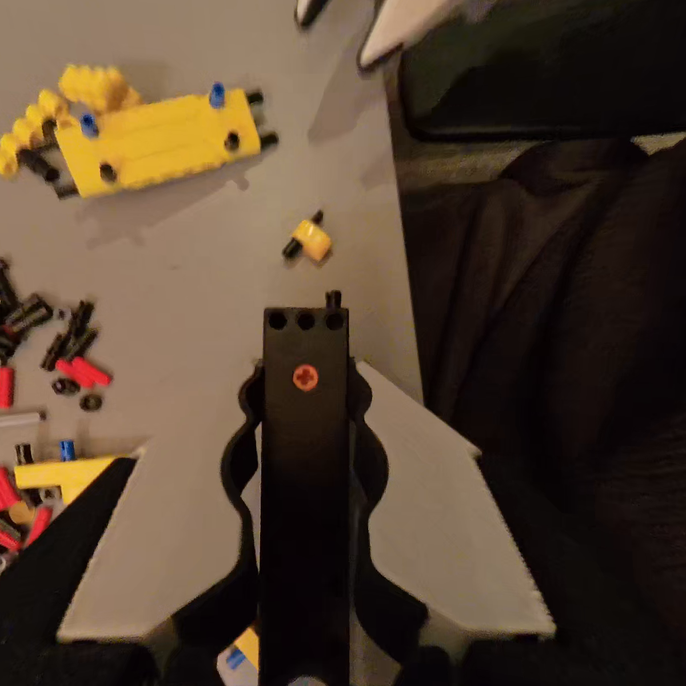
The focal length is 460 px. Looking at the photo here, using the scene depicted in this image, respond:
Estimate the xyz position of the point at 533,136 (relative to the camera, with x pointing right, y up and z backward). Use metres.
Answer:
(0.119, 0.126, -0.327)

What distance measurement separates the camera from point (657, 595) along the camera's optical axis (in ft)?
0.607

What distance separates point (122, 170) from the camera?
178mm

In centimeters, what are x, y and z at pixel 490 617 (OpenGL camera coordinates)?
(2.1, -3.9, -6.2)

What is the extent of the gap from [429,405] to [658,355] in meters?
0.124

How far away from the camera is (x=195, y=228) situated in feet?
0.641

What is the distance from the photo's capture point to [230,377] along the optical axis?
0.597 ft

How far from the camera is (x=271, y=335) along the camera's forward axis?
13.4 centimetres

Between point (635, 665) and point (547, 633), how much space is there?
0.010 meters

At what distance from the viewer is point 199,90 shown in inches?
8.25

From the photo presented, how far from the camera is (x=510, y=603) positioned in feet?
0.209

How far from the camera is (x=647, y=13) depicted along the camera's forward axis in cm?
33.8

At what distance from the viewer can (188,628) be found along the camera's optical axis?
0.191 feet

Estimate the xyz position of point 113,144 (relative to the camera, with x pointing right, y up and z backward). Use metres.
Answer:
(-0.086, 0.071, -0.177)
